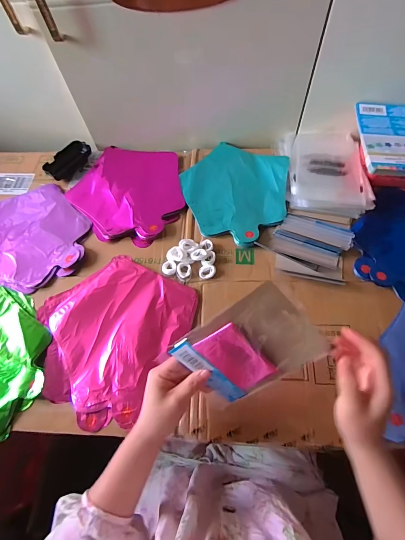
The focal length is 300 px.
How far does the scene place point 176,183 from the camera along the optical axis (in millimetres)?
635

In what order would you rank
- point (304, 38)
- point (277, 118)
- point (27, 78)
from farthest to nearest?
point (27, 78) > point (277, 118) > point (304, 38)

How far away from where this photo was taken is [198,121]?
0.657 m

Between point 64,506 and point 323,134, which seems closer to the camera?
point 64,506

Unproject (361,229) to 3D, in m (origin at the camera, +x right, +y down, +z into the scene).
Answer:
(0.293, -0.074, 0.548)

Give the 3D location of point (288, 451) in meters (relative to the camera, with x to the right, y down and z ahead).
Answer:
(0.153, 0.323, 0.529)

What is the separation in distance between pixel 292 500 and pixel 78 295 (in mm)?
502

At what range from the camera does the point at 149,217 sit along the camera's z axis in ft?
1.933

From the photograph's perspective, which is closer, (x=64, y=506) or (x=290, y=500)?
(x=64, y=506)

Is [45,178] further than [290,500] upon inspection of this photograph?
Yes

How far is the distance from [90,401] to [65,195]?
42.4 cm

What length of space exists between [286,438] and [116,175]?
0.591m

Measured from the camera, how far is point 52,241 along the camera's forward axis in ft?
1.893

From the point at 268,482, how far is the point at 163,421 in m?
0.244

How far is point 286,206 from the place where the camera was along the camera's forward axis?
0.576 metres

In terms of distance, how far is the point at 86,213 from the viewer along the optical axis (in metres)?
0.608

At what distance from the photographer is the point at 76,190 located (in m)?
0.648

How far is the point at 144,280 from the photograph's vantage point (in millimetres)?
528

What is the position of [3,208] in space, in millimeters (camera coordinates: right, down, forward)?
(-425, -132, 637)

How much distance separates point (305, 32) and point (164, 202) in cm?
41.6

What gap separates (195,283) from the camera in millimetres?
528

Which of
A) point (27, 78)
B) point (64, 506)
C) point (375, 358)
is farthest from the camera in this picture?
point (27, 78)

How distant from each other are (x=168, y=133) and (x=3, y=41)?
79.3cm
